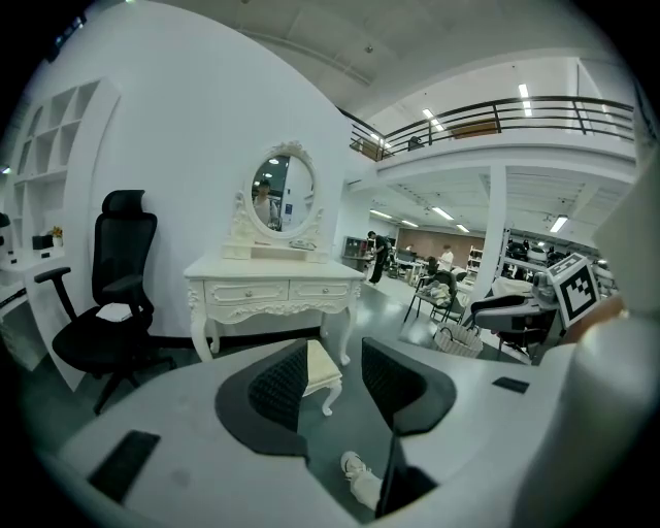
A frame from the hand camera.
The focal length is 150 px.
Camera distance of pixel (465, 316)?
About 178.1 centimeters from the camera.
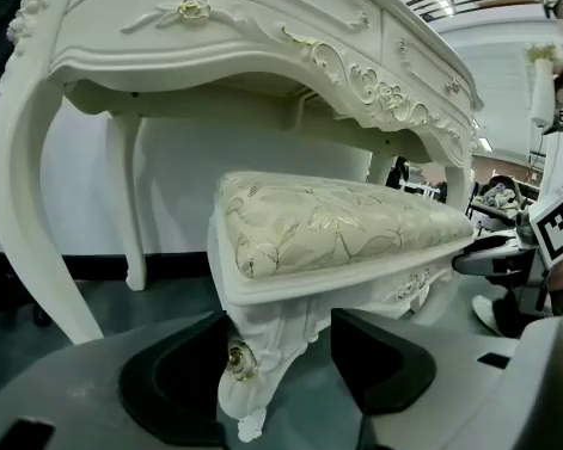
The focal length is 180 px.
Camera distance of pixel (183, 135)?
About 46.6 centimeters from the camera.
